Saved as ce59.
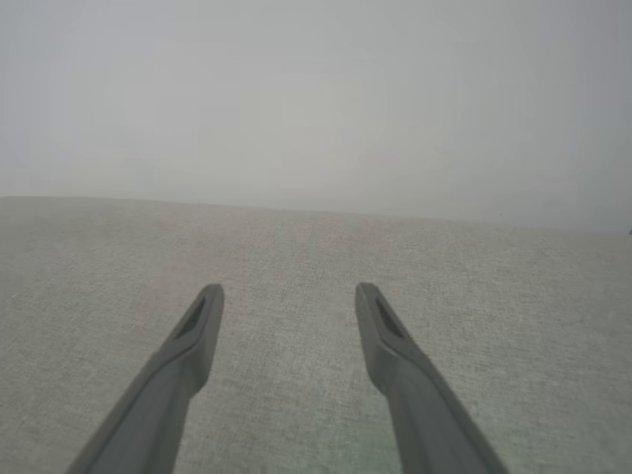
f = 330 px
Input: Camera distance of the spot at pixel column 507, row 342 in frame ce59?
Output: Around 18.0 cm.
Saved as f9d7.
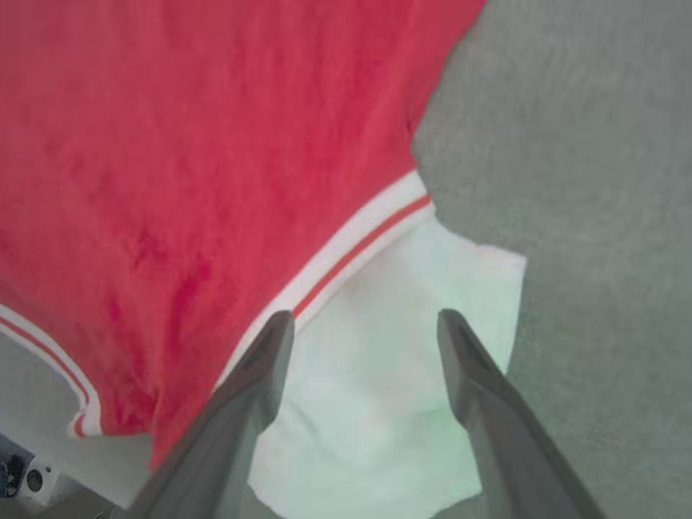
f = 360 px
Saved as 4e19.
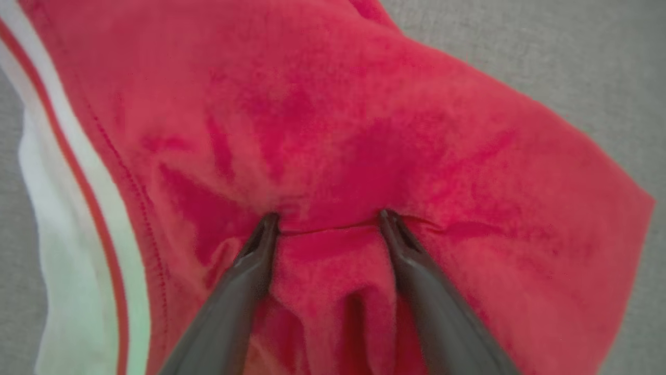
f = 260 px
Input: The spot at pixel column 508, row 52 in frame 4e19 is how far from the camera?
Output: Depth: 13.4 cm.
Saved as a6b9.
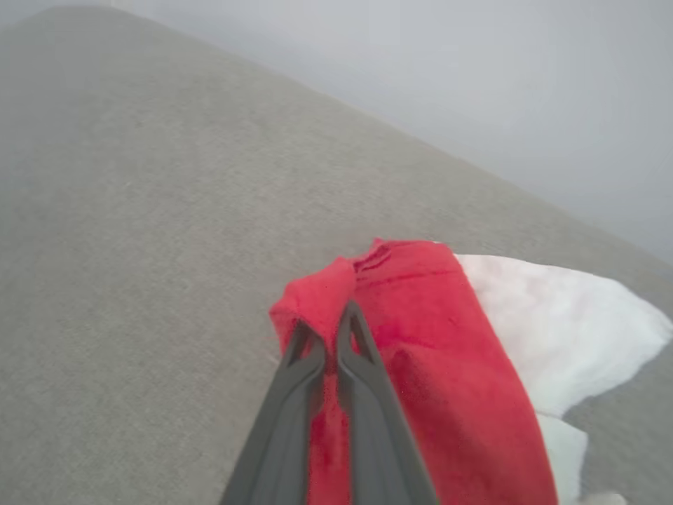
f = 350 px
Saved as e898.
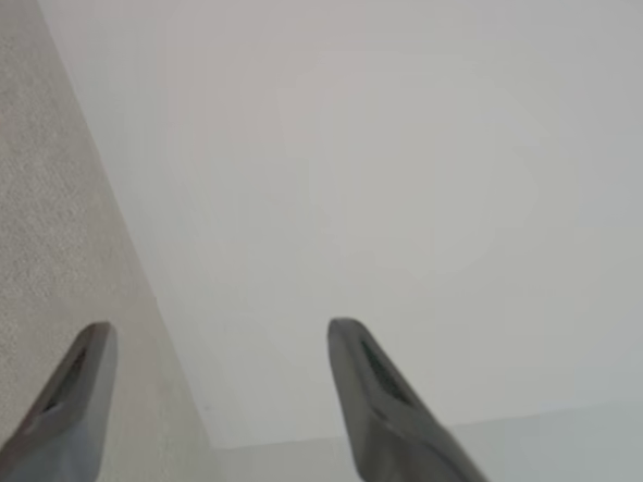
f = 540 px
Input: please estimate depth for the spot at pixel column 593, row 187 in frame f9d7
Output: It's roughly 14.1 cm from the lens.
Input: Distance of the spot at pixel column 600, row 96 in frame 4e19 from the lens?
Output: The camera is 14.1 cm from the spot at pixel column 600, row 96 in frame 4e19.
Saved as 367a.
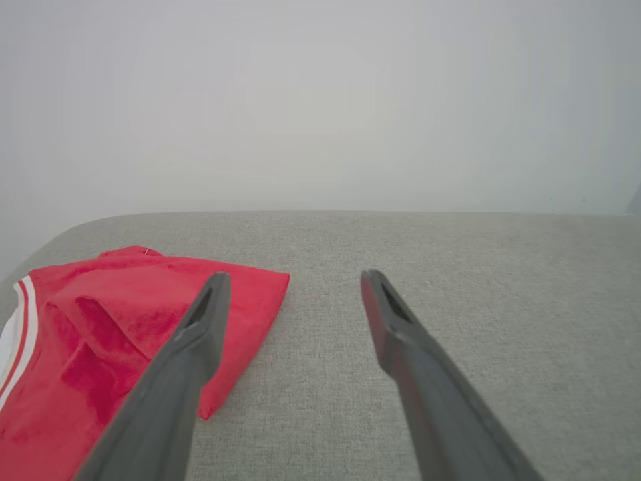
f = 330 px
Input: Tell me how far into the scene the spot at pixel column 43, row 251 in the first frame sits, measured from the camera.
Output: Its depth is about 27.6 cm.
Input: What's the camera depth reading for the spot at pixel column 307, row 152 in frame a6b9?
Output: The depth is 31.2 cm.
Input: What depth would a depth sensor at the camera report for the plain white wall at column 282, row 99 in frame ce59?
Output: 41.3 cm, roughly.
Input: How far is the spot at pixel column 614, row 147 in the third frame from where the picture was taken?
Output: Roughly 13.9 cm.
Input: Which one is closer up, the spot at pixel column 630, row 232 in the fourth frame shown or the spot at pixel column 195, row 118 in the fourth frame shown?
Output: The spot at pixel column 195, row 118 in the fourth frame shown.
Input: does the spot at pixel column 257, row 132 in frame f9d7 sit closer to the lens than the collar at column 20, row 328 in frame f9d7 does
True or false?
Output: True.
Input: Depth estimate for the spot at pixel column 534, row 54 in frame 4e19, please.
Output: The depth is 13.6 cm.
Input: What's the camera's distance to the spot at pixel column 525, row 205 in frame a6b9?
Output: Somewhere near 29.8 cm.
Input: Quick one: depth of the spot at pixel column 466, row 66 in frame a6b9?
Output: Roughly 37.8 cm from the viewpoint.
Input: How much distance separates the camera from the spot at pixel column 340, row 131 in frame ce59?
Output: About 42.7 cm.
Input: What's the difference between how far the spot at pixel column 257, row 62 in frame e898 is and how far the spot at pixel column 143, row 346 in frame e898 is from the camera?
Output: The spot at pixel column 257, row 62 in frame e898 is 13.3 cm farther back.
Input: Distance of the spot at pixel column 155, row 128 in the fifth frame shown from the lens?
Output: 53.4 cm from the camera.
